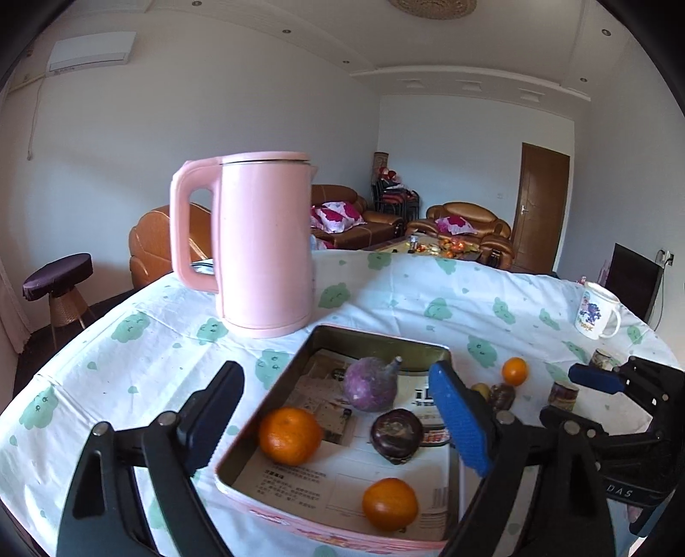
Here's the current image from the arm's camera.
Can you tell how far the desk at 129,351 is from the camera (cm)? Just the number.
23.5

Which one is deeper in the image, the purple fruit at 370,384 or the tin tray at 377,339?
tin tray

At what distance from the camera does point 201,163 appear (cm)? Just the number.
24.0

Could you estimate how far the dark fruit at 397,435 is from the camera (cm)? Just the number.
17.4

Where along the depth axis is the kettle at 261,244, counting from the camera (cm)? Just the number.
28.9

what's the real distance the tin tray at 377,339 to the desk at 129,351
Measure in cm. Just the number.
29.3

